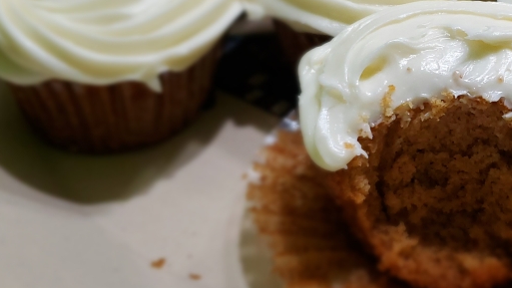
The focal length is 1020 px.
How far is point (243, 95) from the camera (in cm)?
30.1
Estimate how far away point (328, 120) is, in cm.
22.1
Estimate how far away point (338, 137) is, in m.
0.219
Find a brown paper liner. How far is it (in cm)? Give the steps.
Pixel: (116, 110)
Edge pixels: (28, 120), (208, 94)
Apparent span = √((208 - 28)² + (120 - 94)²) = 182 px
Actual span ≈ 4.9 cm
Distance from the camera = focal length × actual span / apparent span = 1020 × 4.9 / 182 = 27.5 cm
